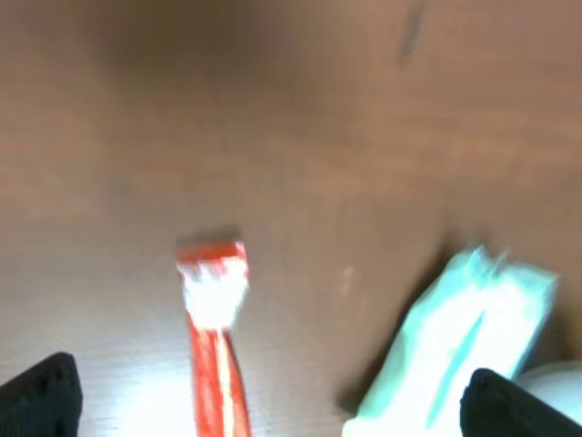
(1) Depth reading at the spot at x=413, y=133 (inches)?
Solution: 11.2 in, roughly.
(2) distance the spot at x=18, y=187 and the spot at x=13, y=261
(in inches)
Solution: Best guess: 1.4 in.
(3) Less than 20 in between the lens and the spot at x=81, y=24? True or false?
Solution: true
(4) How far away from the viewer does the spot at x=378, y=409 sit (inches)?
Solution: It's roughly 10.0 in from the lens.
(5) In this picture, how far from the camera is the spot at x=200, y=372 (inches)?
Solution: The depth is 9.5 in.
